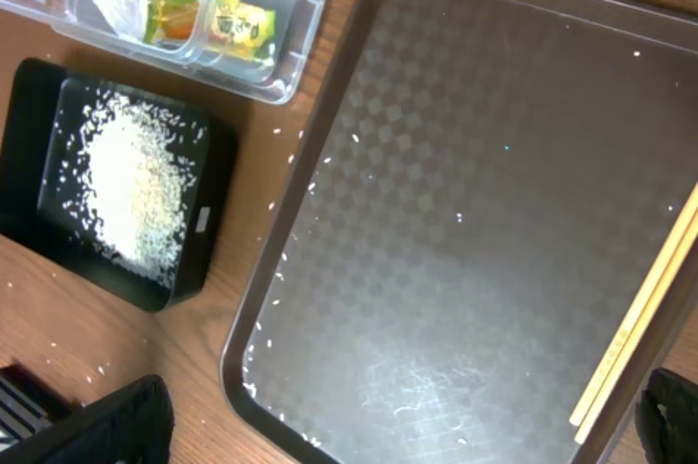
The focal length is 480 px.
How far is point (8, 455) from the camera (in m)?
0.064
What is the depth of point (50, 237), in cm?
51.9
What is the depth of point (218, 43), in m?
0.415
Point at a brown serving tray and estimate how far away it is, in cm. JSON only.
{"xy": [529, 100], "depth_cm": 33.4}
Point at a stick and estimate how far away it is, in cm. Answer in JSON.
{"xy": [681, 226], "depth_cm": 30.0}
